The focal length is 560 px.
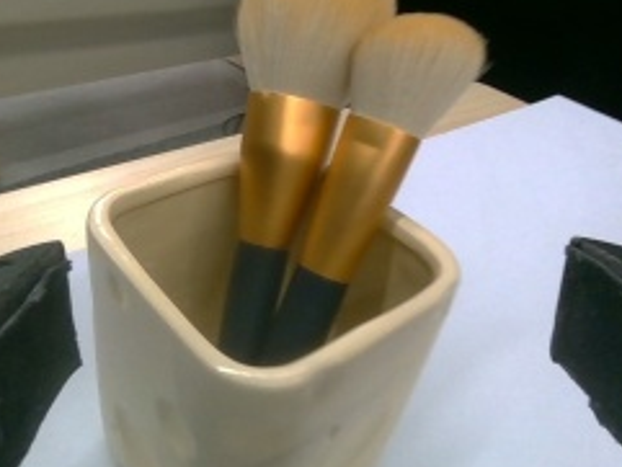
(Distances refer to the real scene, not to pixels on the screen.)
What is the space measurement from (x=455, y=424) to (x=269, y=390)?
0.525 feet

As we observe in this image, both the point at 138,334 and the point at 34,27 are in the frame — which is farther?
the point at 34,27

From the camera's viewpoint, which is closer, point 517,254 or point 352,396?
point 352,396

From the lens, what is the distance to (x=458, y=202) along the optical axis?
0.399 m

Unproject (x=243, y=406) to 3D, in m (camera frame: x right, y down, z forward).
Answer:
(-0.014, 0.036, 0.116)

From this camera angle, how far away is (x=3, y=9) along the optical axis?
1.176 m

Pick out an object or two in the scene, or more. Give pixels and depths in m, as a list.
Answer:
- brushes (318, 114): 0.165 m
- cup (254, 434): 0.121 m

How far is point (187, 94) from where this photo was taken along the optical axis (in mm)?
1911

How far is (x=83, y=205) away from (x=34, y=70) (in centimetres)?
114.9

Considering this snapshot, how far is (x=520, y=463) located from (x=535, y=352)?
70 millimetres

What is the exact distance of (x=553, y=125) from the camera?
54.5 centimetres

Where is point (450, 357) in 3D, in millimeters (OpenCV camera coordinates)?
(67, 60, 279)

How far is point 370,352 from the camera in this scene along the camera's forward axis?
5.04 inches

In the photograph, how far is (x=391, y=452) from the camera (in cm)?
23.0

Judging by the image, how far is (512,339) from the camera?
29.8 cm

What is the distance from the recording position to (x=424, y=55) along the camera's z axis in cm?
15.1

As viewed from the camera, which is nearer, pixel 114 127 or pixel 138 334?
pixel 138 334

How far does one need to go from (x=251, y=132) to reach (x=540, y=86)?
1.137 metres
